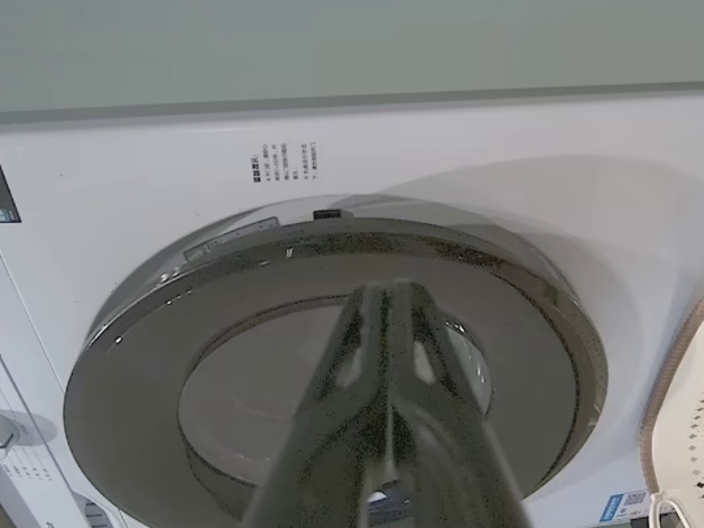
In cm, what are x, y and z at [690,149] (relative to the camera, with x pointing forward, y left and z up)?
(46.9, -25.9, 8.7)

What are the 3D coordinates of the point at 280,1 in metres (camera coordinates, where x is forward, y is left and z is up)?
(0.374, 0.043, 0.156)

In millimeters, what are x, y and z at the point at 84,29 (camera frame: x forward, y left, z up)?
(373, 157, 137)

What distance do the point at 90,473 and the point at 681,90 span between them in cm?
58.1

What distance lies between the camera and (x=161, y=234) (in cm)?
46.9

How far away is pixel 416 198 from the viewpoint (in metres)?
0.471

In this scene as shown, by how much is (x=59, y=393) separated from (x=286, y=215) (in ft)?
0.876

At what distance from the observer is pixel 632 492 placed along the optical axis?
77.5 centimetres

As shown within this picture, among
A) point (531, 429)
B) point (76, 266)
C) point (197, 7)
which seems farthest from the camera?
point (531, 429)

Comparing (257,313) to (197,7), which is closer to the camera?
(197,7)

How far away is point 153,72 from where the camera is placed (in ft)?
1.289

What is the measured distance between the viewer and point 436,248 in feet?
1.496

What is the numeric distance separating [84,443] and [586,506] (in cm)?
57.4

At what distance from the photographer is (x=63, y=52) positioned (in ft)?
1.248

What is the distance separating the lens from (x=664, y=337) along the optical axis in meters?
0.602

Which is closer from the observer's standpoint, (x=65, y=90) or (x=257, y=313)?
(x=65, y=90)

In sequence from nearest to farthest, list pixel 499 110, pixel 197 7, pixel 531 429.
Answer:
pixel 197 7 < pixel 499 110 < pixel 531 429

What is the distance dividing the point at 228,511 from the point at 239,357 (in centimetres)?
21.3

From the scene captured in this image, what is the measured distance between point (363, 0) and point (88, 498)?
0.570m

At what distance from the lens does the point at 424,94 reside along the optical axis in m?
0.433

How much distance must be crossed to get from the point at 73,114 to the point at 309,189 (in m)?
0.160

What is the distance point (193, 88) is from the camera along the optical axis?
1.317 ft
